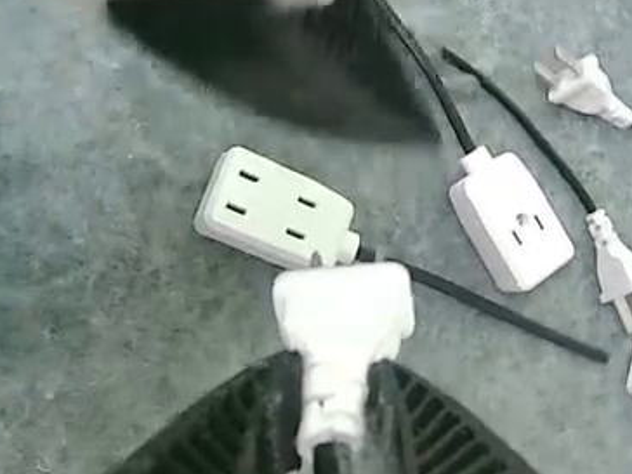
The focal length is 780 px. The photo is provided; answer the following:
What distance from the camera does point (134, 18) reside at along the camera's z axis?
105 mm

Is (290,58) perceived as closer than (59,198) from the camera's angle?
Yes

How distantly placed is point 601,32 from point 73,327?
0.836 feet

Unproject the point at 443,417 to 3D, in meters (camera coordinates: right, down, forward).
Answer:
(0.018, 0.026, 0.111)

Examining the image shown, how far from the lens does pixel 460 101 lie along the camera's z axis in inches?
12.53

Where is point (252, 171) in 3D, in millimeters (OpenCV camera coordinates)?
(-21, -22, 267)

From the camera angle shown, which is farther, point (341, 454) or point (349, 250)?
point (349, 250)

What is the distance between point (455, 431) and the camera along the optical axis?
0.11m

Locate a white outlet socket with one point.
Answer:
[269,209]

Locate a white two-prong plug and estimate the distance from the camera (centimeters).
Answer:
[342, 320], 13.1 centimeters

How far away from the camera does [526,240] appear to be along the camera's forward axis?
11.73 inches

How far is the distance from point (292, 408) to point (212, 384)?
0.16 metres

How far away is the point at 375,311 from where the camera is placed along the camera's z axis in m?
0.13

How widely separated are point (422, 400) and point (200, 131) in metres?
0.18

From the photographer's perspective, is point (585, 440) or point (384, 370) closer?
point (384, 370)

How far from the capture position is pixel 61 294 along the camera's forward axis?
262mm

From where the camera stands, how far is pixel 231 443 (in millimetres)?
109

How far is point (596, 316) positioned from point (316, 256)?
0.14 m

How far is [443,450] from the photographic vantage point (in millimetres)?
104
